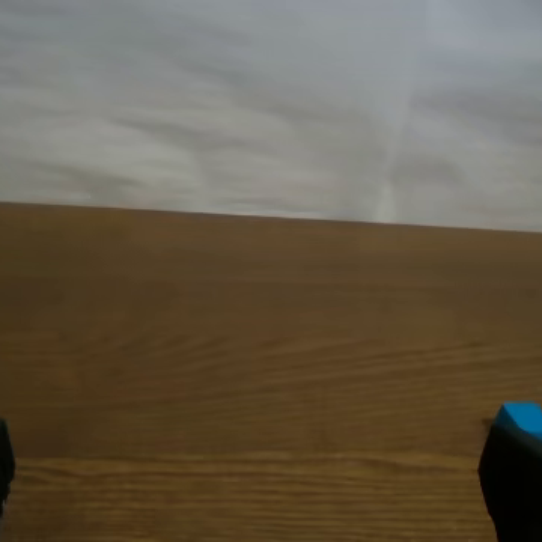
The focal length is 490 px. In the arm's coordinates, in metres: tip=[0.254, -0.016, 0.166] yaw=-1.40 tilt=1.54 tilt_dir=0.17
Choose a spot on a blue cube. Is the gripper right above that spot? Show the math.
Blue cube: at (529, 419)
Going straight down, the gripper lands: below the image
Gap right in the image ≈ 0.198 m
Gap up in the image ≈ 0.186 m
Image right, in the arm's axes = (cos(yaw), sin(yaw)) = (cos(-1.40), sin(-1.40)) = (0.170, -0.985)
Image up, in the arm's axes = (-sin(yaw), cos(yaw)) = (0.985, 0.170)
Move = gap right × image right + gap up × image up = 0.198 × (0.170, -0.985) + 0.186 × (0.985, 0.170) = (0.217, -0.163) m
Goal = tip + move = (0.254, -0.016) + (0.217, -0.163) = (0.471, -0.179) m
Length of the move = √(0.217² + (-0.163)²) = 0.271 m
Lined up (within 0.02 m)? 0.271 ≥ 0.02, so no
